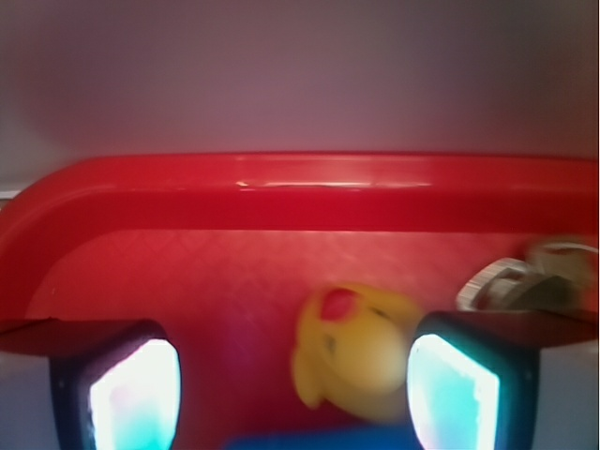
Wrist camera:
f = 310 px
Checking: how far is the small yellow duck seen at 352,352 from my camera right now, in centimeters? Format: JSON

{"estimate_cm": 8.5}

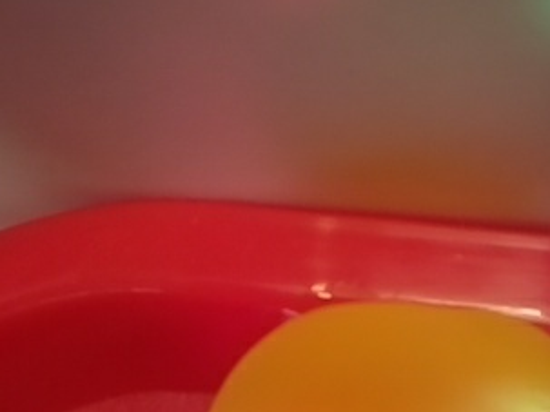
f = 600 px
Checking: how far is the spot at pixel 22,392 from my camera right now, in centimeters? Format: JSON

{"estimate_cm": 7.6}

